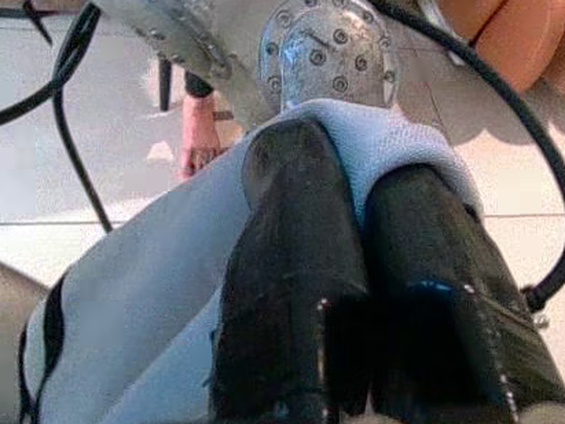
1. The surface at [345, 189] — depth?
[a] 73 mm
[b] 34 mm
a
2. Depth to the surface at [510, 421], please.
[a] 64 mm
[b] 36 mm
a
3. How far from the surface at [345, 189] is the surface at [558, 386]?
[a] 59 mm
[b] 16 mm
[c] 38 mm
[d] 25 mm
c
